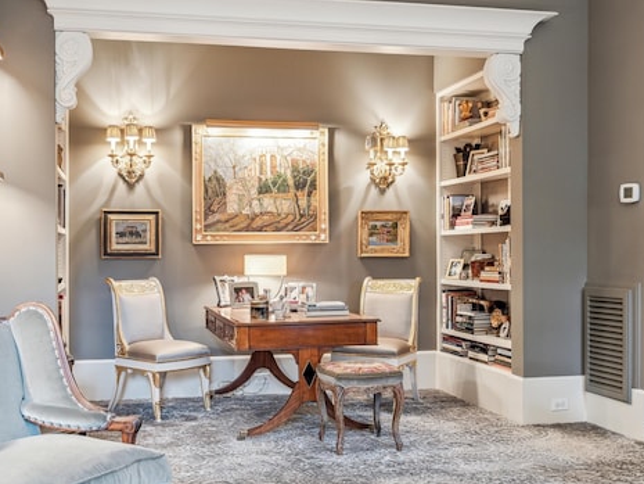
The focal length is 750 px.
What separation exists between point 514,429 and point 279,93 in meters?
3.27

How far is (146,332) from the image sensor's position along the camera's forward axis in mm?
5680

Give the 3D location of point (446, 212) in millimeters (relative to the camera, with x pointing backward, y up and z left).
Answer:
(-6445, 246, -1051)

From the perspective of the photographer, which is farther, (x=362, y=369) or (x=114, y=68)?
(x=114, y=68)

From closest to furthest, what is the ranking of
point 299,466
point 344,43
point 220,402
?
1. point 299,466
2. point 344,43
3. point 220,402

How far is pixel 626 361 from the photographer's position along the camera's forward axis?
187 inches

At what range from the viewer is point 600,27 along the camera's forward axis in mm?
5112

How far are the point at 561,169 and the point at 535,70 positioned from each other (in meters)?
0.69

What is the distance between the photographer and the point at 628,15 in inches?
191

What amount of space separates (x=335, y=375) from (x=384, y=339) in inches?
58.1

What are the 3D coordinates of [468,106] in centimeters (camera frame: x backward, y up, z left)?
(-612, 109, -117)

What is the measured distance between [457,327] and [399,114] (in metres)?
1.89

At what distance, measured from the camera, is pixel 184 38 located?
181 inches

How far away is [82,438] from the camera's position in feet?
8.47

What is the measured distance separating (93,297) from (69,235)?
533mm

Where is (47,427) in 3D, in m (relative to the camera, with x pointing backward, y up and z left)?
(-2.70, -0.68, 1.01)

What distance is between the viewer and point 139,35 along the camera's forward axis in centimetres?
451

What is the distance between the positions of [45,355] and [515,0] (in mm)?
3853

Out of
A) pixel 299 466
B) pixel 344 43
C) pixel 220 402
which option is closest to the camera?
pixel 299 466

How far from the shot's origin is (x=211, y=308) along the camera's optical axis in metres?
5.63

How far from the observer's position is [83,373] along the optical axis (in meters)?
5.89

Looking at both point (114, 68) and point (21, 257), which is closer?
point (21, 257)

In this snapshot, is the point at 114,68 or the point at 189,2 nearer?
the point at 189,2
